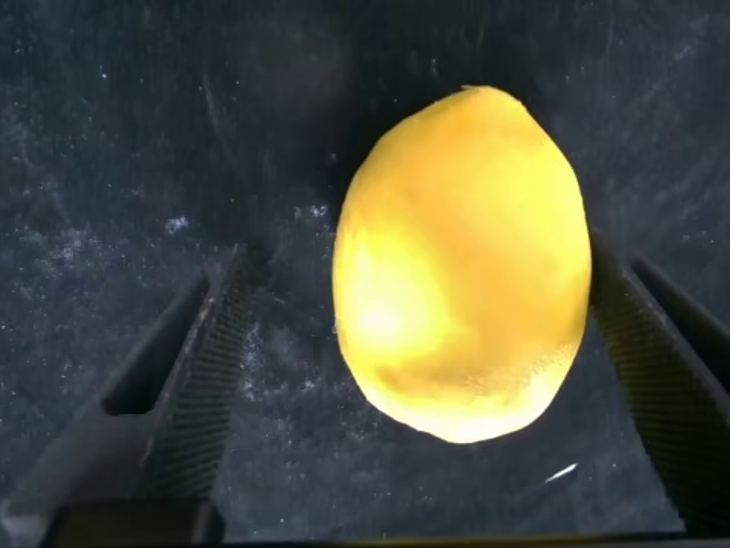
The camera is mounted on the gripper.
range to the lemon at (461, 262) (cm) = 10.1
the surface at (671, 226) depth (cm) = 18.9
the surface at (160, 142) camera distance (cm) = 12.0
the surface at (60, 38)-to-surface at (353, 490) depth gap (cm) = 8.1
